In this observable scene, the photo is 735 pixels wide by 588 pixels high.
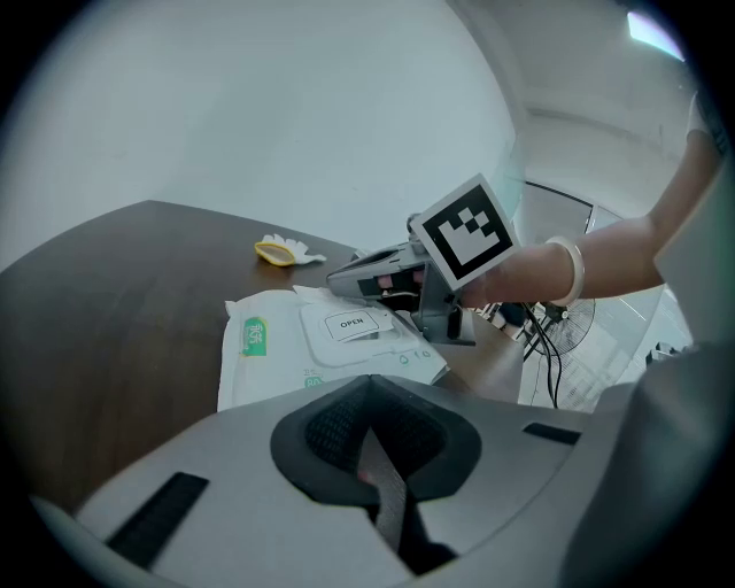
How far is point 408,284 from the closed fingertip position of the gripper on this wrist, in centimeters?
9.3

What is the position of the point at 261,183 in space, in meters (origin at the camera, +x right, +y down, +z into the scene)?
(-0.384, -0.394, 0.496)

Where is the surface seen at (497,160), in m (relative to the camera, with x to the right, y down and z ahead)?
(1.195, -1.248, 1.154)

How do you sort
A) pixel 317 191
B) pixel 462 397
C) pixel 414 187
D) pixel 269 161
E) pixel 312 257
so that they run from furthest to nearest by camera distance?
1. pixel 414 187
2. pixel 317 191
3. pixel 269 161
4. pixel 312 257
5. pixel 462 397

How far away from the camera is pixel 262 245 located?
0.878 ft

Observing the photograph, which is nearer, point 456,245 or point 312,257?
point 456,245

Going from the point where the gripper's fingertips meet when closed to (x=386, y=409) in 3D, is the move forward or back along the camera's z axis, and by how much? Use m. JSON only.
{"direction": "back", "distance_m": 0.023}

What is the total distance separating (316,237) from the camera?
0.692 meters

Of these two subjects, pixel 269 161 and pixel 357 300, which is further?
pixel 269 161

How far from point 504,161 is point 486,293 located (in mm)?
2098

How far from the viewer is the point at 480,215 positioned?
108 millimetres

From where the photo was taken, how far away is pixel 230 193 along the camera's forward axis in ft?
1.488

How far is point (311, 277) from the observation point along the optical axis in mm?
317

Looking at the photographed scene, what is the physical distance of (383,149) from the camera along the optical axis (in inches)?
26.01

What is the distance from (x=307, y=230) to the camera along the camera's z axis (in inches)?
27.13

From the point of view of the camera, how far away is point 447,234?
0.120m

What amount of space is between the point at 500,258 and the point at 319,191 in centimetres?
71.5

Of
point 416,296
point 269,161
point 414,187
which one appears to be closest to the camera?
point 416,296

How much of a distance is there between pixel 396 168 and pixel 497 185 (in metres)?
1.368

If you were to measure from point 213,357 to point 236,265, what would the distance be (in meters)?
0.180

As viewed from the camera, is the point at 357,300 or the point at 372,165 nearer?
the point at 357,300

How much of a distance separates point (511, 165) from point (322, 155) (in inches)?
81.32

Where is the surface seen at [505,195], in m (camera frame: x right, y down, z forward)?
(1.539, -1.109, 1.506)

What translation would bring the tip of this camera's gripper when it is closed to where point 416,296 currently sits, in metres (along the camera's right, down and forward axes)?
(0.042, -0.050, 0.072)

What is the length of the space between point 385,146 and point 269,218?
0.606 metres

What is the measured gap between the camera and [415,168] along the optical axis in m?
0.802

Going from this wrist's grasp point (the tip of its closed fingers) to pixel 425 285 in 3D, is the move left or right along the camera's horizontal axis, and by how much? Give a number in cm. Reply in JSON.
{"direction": "right", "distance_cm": 4.2}
